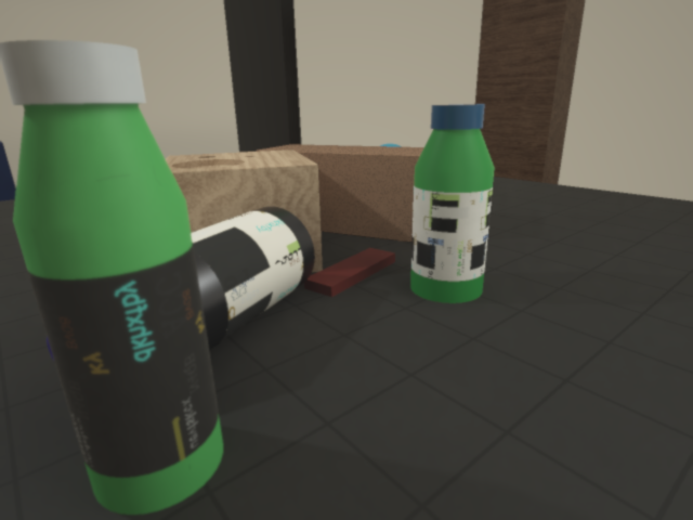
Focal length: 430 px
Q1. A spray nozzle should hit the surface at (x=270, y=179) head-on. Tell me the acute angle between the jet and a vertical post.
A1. about 90 deg

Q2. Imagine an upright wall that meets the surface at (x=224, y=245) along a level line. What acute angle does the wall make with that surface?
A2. about 58 deg

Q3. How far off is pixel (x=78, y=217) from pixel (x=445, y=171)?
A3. about 0.188m

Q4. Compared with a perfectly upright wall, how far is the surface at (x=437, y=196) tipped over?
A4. about 1 deg

